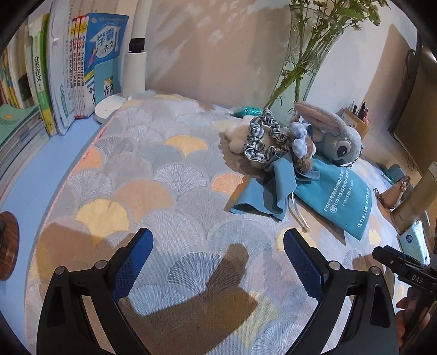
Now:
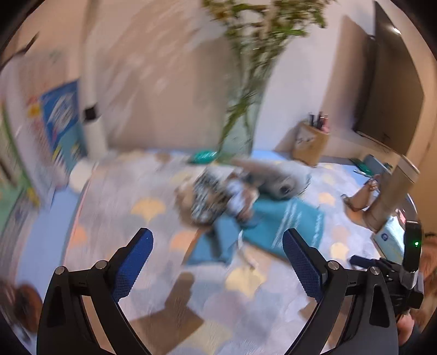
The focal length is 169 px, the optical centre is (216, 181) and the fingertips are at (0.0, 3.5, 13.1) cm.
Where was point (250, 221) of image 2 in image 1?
[309, 174]
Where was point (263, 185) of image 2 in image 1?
[321, 142]
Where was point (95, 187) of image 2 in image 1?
[125, 114]
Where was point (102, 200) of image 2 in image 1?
[132, 126]
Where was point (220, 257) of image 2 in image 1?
[275, 207]
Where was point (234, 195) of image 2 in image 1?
[300, 137]
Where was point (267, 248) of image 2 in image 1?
[319, 211]
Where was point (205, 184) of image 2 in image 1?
[262, 125]
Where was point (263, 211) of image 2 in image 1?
[319, 168]
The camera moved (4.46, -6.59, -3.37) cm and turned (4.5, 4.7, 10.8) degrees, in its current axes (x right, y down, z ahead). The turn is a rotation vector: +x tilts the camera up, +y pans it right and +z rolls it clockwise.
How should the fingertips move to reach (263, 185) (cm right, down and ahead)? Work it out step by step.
In image 1: (321, 142)
Lens distortion: too large to triangulate
Estimated depth ≈ 22.7 cm
Right of the camera ≈ 6.5 cm
Down from the camera ≈ 0.5 cm
Offset = (right, down, depth) - fingertips = (6.5, 0.5, 22.7) - (0.0, 3.5, 13.1) = (6.5, -3.0, 9.6) cm
Between the fingers? no
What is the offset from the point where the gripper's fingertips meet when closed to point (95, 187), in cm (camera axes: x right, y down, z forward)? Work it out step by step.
In image 1: (125, 114)
Lens distortion: too large to triangulate
Estimated depth ≈ 23.9 cm
Right of the camera ≈ -21.2 cm
Down from the camera ≈ 1.0 cm
Offset = (right, down, depth) - fingertips = (-21.2, 1.0, 23.9) - (0.0, 3.5, 13.1) = (-21.2, -2.5, 10.8) cm
Between the fingers? no
